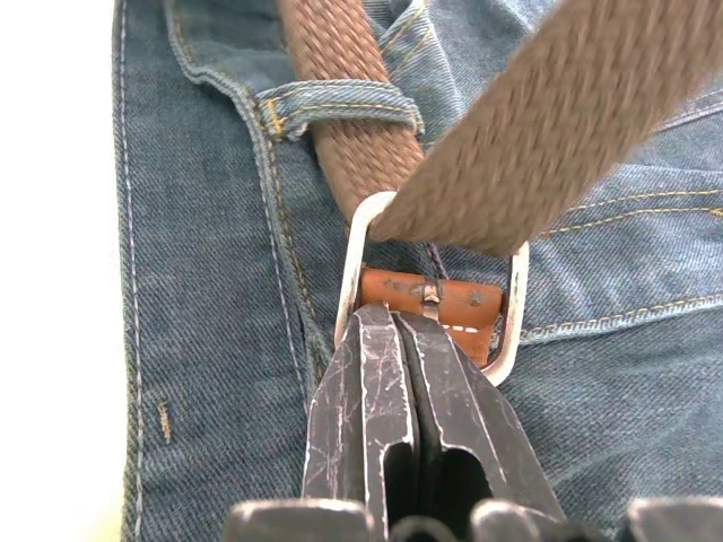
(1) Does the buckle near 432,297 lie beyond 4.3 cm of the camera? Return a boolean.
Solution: True
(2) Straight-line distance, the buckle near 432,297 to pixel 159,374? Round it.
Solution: 7 cm
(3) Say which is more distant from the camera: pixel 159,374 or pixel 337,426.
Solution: Pixel 159,374
